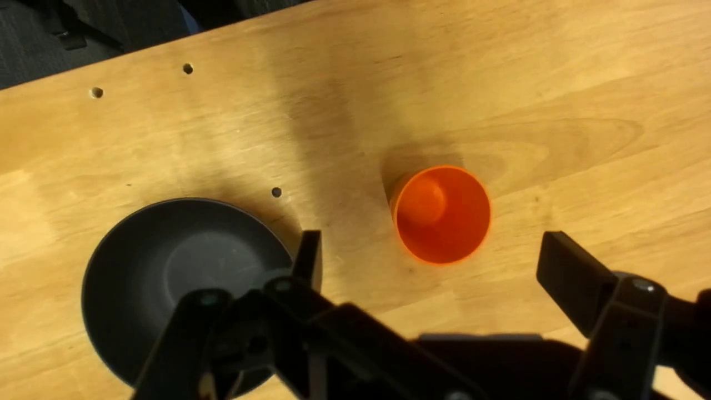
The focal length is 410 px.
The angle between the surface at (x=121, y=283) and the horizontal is 62°.
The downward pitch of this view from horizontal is 81°.
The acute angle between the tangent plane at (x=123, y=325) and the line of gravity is 24°.
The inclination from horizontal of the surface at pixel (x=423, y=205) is 3°.
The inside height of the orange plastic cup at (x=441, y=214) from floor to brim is 62 mm.
